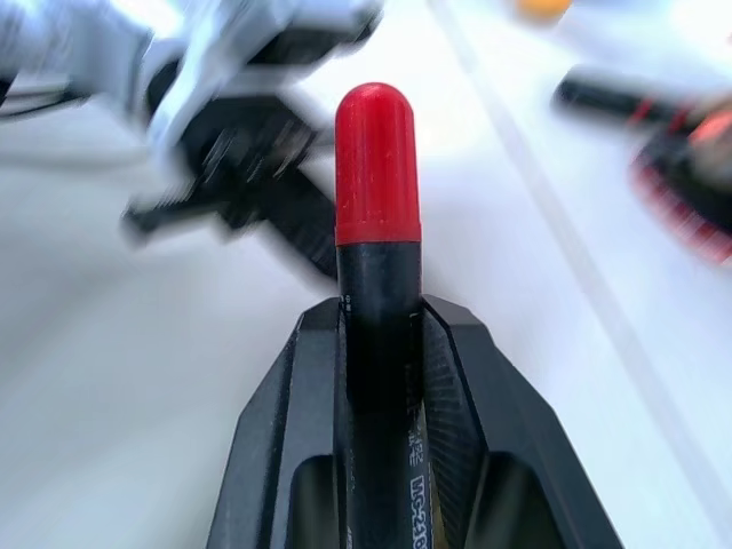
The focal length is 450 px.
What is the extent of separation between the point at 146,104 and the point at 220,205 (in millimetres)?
57

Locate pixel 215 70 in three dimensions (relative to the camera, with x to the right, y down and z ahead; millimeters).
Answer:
(-52, -73, 163)

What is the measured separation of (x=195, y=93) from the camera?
0.540 feet

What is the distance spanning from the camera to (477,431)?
0.061m

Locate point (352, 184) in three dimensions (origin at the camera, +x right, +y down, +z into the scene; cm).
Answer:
(-0.2, -1.8, 9.3)

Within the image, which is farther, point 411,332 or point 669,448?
point 669,448

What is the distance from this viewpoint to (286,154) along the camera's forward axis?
0.600ft

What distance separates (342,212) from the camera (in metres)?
0.095

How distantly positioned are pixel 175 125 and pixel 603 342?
0.274 meters

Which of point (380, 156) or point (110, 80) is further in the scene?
point (110, 80)

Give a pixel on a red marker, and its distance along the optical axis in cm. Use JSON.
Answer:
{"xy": [378, 170], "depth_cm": 9.2}

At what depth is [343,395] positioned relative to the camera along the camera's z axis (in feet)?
0.227

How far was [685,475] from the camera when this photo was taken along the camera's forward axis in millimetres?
246

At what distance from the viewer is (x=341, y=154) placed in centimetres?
9.6

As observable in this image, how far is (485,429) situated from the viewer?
0.061 metres

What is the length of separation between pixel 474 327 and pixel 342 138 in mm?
48

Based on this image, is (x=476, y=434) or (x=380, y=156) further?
(x=380, y=156)

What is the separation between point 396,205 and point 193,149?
0.372 feet
